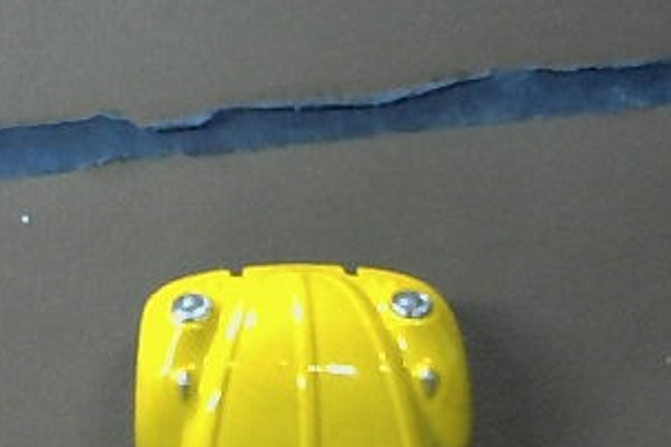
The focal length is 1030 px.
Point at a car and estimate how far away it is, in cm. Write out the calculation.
Location: (304, 414)
Endpoints: (136, 438), (468, 438)
Apparent span = 468 - 136 = 332 px
Physical span ≈ 4.5 cm
Depth = focal length * physical span / apparent span = 1030 * 4.5 / 332 = 14.0 cm
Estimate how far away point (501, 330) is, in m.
0.17
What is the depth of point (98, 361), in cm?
17.4
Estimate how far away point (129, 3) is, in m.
0.18
